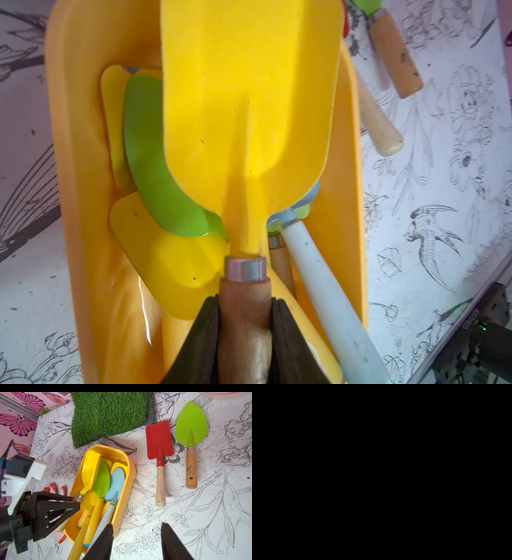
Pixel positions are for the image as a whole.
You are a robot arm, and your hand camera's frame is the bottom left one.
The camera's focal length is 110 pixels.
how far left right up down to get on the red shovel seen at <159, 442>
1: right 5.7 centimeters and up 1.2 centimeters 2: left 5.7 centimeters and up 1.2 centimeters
1
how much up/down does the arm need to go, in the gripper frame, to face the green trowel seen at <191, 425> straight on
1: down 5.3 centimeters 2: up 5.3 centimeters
2
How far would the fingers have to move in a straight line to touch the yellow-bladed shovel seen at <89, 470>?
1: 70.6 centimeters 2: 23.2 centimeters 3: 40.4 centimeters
2
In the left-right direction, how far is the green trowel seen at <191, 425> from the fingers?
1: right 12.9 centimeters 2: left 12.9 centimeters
1
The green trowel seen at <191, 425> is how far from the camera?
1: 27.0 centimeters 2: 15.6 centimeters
1
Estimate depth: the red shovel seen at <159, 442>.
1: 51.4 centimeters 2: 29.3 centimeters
2
